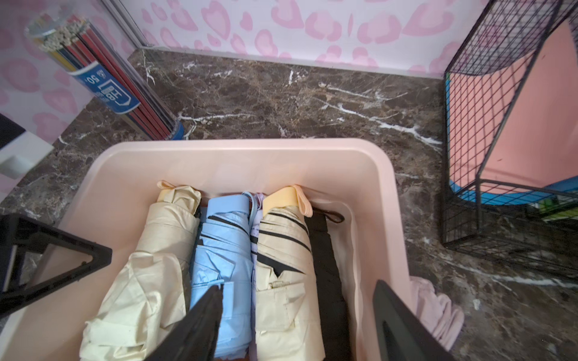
Prompt: Would a right-to-left scan of this photo reach the blue umbrella near x=225, y=250 before the black umbrella near x=325, y=265?
Response: no

Prompt: If the arm on the image's left takes whichever of the two is further left, which does it take, the black umbrella near x=325, y=265 or the blue umbrella near x=225, y=250?
Response: the blue umbrella

